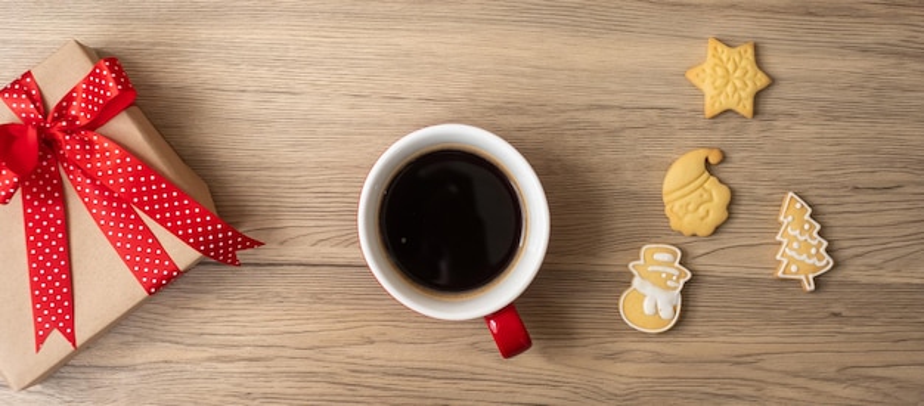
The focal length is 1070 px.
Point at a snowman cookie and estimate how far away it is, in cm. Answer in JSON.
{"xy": [654, 290], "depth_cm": 54.7}
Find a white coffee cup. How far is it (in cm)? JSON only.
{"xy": [505, 281], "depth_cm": 52.0}
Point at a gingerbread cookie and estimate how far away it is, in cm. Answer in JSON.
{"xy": [800, 244], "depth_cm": 55.1}
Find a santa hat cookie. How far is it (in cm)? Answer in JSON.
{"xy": [695, 194], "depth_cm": 54.7}
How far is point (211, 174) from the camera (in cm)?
54.6
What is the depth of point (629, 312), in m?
0.548
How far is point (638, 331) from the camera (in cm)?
55.3
